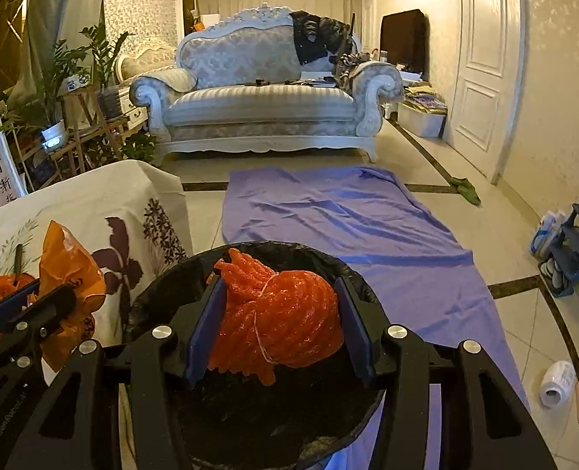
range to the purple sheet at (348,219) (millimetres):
1242
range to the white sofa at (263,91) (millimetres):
1461
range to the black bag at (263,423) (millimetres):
256
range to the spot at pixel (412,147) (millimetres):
2024
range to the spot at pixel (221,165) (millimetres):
1697
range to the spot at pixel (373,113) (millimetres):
1534
